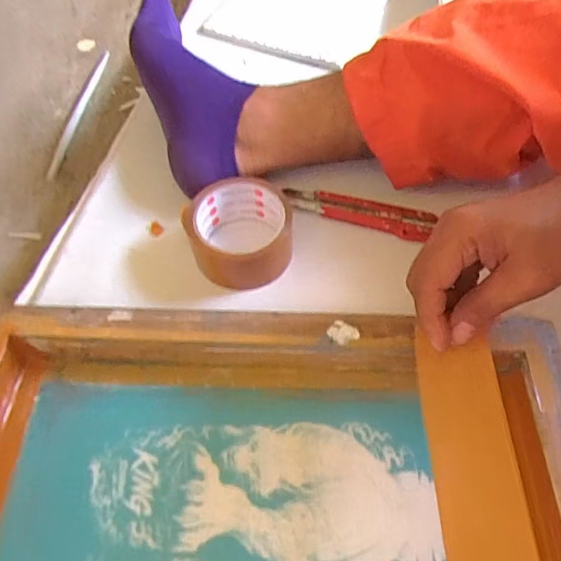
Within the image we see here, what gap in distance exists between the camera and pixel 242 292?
1.474 feet

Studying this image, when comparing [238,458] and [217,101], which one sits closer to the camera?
[238,458]

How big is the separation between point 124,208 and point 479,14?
360 mm

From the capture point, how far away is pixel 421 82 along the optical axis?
0.414 meters

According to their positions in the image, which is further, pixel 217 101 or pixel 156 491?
pixel 217 101

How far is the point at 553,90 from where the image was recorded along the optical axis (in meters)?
0.384

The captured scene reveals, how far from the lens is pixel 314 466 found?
0.368 metres

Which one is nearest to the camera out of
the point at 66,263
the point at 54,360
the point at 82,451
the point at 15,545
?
the point at 15,545

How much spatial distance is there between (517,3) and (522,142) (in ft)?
0.355

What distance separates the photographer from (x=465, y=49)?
15.83 inches

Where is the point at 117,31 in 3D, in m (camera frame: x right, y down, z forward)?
(-0.259, -0.395, 0.790)

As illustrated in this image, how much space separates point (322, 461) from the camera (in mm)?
370

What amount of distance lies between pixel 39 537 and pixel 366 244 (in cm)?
35.5

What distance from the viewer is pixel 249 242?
1.642ft

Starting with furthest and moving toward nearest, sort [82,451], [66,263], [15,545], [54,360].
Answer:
[66,263]
[54,360]
[82,451]
[15,545]

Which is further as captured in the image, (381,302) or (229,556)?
(381,302)

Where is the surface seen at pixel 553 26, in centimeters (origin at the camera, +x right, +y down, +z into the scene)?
(21.0, -19.6, 38.3)

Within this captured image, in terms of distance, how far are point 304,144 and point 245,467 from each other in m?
0.295

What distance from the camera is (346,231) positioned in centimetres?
49.0

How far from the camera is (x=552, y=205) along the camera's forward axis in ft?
0.974

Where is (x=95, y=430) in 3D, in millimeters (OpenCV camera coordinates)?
(-141, 114, 378)

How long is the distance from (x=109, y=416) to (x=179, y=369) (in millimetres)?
63

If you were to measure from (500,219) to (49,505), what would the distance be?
355 mm
